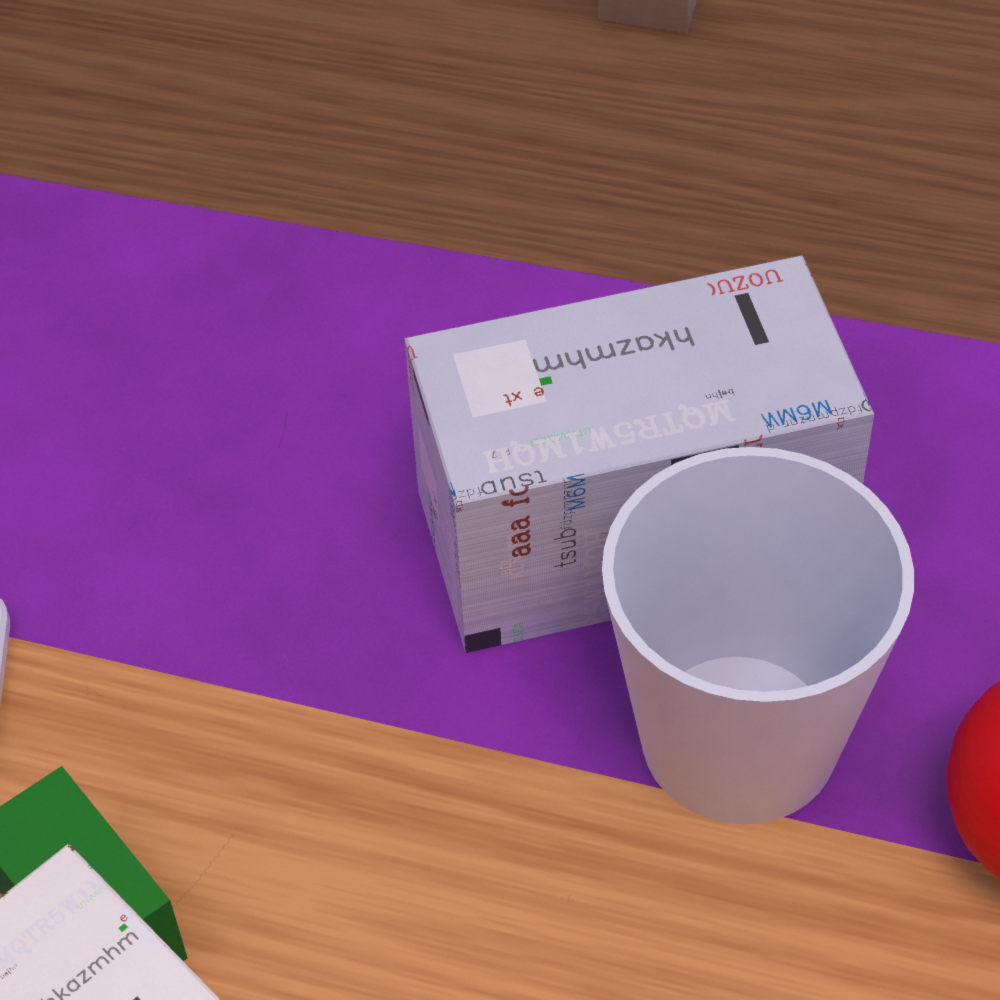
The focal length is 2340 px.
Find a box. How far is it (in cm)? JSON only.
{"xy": [606, 424], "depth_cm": 67.2}
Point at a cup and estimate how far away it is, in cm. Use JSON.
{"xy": [752, 616], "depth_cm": 69.6}
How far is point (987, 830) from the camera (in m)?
0.630
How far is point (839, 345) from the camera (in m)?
0.688
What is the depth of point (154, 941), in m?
0.476
